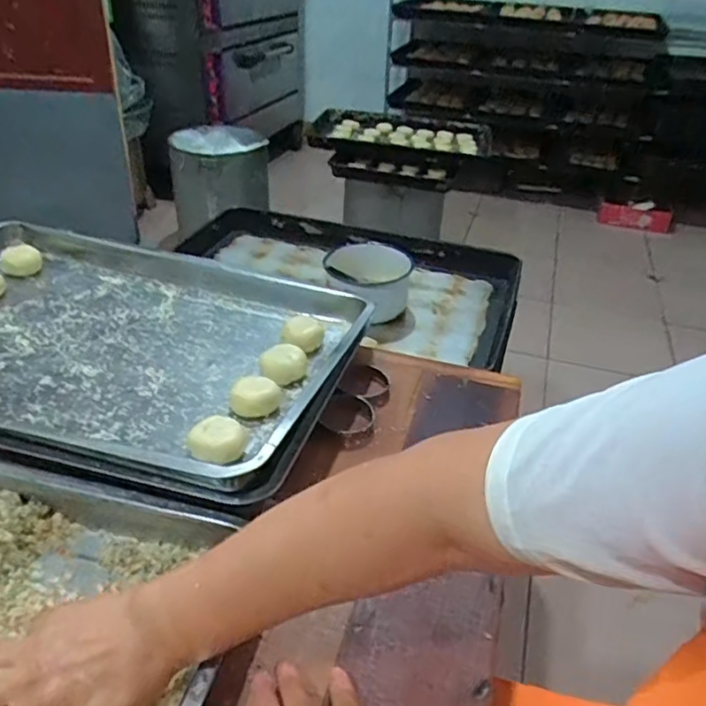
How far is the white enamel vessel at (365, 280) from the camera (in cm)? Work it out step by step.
Edges: (323, 267), (413, 267)
Physical span ≈ 14.6 cm
Span in the image = 413 - 323 = 90 px
Focal length ≈ 620 px
Distance from the camera = focal length · physical span / span in the image = 620 · 14.6 / 90 = 100.6 cm
